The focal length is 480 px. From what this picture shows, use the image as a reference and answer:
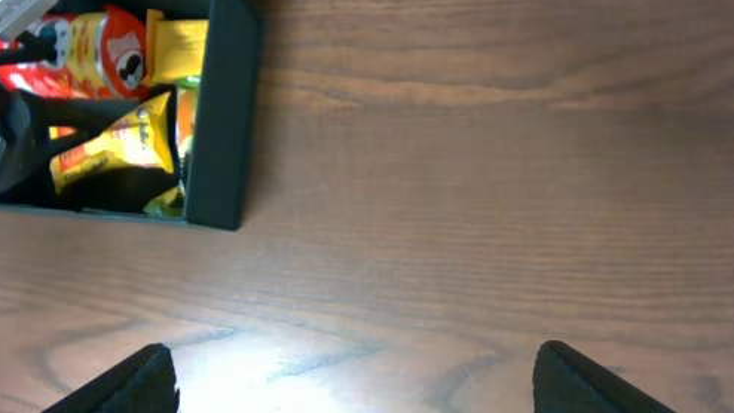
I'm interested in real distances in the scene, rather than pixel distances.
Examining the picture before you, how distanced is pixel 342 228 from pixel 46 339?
0.27 m

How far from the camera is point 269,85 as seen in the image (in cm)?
39.3

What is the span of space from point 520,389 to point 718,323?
0.14 m

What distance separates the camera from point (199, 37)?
0.37m

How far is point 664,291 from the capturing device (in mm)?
331

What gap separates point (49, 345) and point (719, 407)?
1.633 ft

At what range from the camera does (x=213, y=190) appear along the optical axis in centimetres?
33.6

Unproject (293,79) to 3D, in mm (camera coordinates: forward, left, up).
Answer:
(390, 60, 104)

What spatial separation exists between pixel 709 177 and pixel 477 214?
0.514 ft

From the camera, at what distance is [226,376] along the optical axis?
36.6cm

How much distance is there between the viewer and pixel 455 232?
356 millimetres

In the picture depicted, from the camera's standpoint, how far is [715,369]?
0.32 m

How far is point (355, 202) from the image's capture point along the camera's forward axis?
37.0 cm

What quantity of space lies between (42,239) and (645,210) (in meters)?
0.48

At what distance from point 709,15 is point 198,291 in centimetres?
43.1

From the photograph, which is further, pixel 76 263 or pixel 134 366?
pixel 76 263

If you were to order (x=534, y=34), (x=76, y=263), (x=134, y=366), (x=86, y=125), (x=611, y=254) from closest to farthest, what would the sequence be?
(x=134, y=366), (x=86, y=125), (x=611, y=254), (x=534, y=34), (x=76, y=263)

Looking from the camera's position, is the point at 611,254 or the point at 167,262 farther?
the point at 167,262

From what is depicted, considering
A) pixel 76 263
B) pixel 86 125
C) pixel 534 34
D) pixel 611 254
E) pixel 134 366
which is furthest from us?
pixel 76 263

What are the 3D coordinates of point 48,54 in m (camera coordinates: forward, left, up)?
(0.338, 0.232, 0.111)

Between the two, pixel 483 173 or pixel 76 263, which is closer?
pixel 483 173

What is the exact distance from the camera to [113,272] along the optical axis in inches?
15.40

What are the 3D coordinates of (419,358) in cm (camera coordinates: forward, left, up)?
(34.8, -3.7, -10.9)
